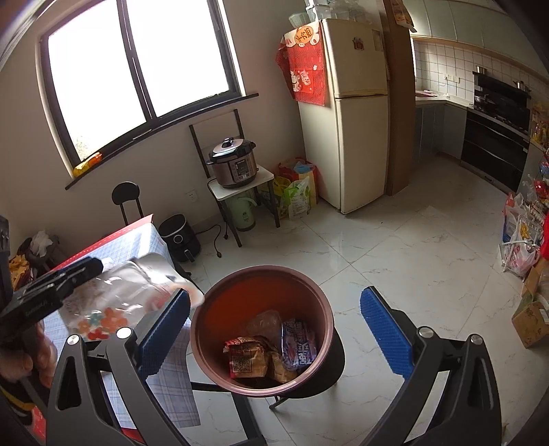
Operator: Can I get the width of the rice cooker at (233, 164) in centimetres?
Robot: Approximately 28.0 centimeters.
